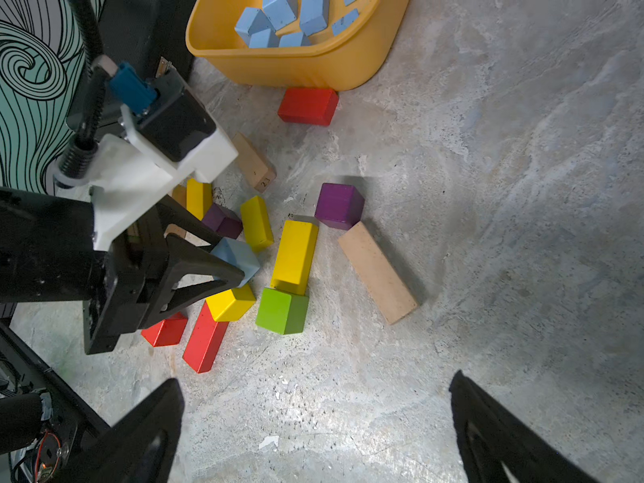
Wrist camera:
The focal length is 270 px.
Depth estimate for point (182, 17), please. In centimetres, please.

Approximately 38.6 centimetres.

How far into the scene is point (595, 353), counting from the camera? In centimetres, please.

16.4 centimetres.

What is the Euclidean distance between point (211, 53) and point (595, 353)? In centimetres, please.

They're about 38.5 centimetres apart.

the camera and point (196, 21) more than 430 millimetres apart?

no

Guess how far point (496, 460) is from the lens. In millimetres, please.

Point (496, 460) sits about 80 millimetres away.

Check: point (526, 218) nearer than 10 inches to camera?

yes

